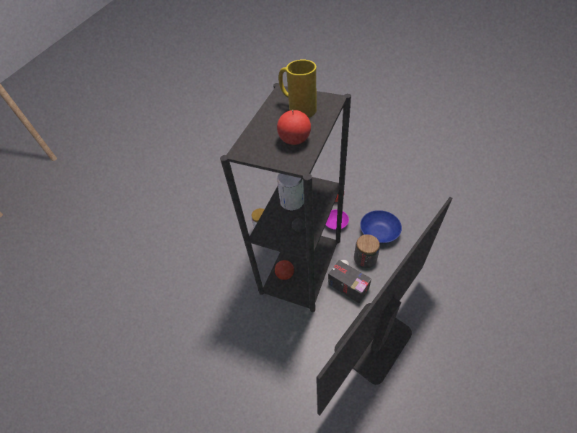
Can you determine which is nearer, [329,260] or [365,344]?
[365,344]

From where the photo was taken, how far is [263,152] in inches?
30.70

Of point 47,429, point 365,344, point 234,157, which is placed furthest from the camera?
point 47,429

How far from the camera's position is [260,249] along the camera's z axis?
4.563ft

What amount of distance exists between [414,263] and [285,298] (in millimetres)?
480

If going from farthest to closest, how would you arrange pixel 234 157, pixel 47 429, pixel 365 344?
pixel 47 429 > pixel 365 344 > pixel 234 157

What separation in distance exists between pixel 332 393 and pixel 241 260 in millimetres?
605

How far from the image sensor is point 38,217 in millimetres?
1580

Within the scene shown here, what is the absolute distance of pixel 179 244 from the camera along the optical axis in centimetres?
143.3

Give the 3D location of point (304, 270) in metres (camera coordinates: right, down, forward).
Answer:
(0.057, 0.197, 1.309)

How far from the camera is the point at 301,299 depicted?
1236 millimetres

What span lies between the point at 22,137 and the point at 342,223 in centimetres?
182.7

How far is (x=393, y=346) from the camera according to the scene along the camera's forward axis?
111.4cm

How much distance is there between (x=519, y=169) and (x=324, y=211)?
3.412 feet

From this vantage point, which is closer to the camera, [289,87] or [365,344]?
[289,87]

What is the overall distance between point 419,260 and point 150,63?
7.287 feet

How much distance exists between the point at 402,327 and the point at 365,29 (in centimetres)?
214.2

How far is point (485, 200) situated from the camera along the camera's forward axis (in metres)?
1.465

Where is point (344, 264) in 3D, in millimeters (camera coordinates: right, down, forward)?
(194, 166, 1235)

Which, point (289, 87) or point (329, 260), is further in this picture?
point (329, 260)

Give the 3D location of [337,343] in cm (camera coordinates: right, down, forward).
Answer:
(15.5, 40.3, 113.5)

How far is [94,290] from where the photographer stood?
132.7 centimetres

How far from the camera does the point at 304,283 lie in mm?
1273
